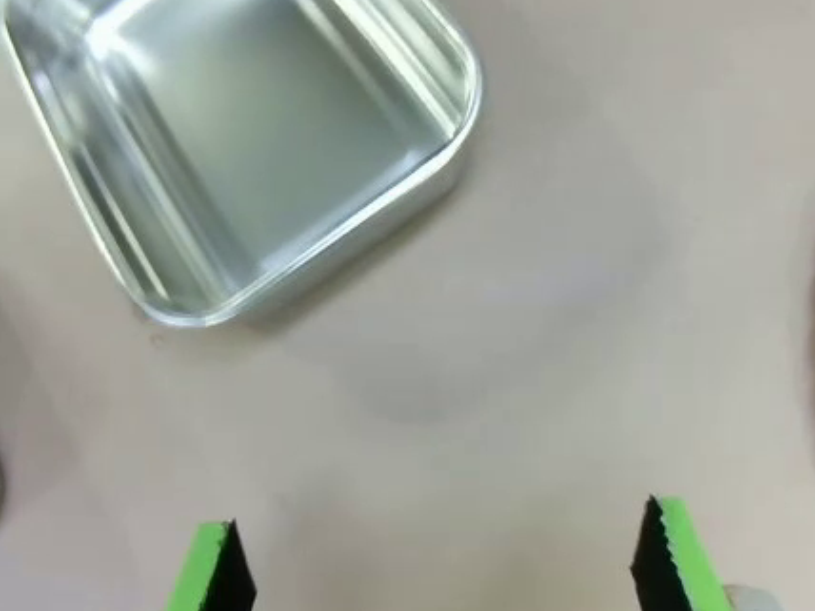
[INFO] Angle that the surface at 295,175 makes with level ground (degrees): 1°
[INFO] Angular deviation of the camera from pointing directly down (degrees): 11°
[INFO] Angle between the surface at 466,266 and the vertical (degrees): 90°
